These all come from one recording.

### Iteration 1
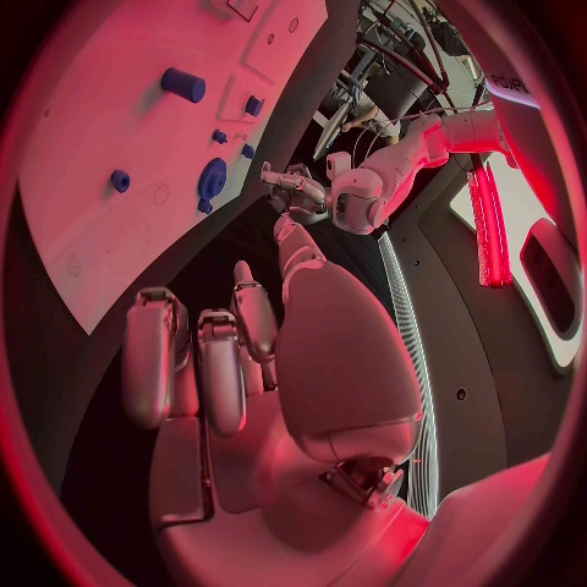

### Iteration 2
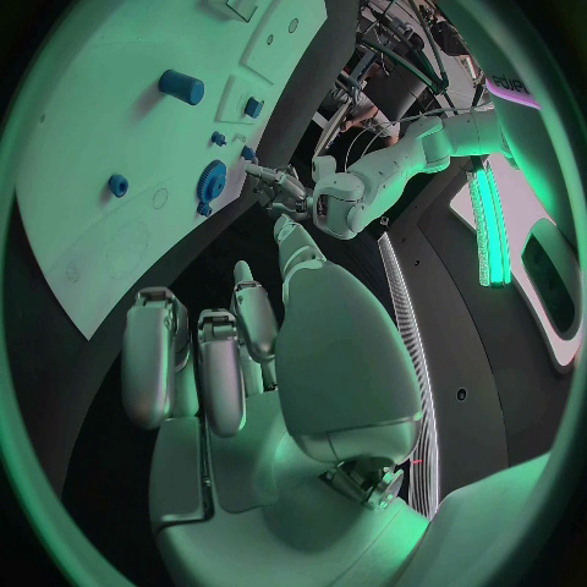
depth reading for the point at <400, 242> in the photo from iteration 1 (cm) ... 212.9
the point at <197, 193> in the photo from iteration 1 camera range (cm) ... 22.1
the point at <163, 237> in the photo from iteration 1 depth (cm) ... 19.5
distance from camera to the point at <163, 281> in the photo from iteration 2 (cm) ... 25.9
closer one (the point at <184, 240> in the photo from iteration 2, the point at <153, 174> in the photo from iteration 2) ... point at <153, 174> in the photo from iteration 2
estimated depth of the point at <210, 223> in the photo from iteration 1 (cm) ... 34.6
